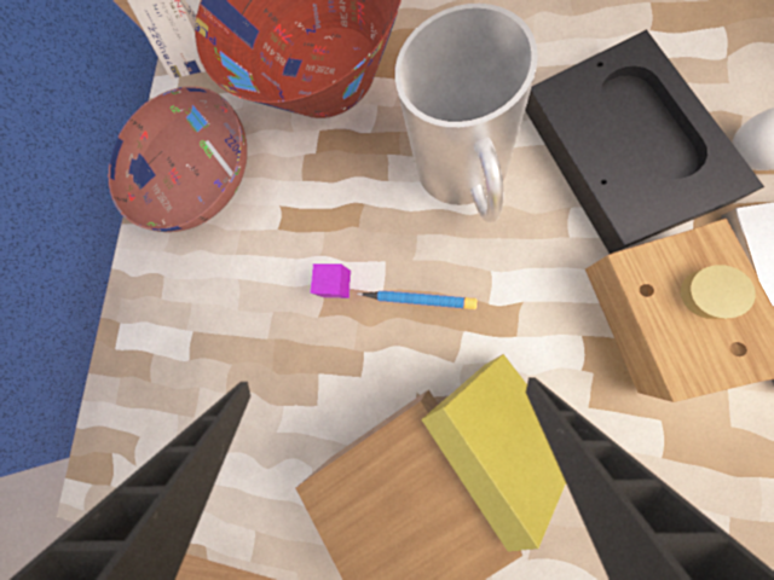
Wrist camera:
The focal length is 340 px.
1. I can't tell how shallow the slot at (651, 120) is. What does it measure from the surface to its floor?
Roughly 1 centimeter
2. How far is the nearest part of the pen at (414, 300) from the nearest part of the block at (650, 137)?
Roughly 10 centimeters
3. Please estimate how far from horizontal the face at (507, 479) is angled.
Roughly 53°
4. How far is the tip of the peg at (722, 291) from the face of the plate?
Roughly 1 centimeter
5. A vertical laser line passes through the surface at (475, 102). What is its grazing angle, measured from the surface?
Roughly 0°
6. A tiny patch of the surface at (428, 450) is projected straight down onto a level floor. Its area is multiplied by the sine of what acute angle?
Roughly 90°
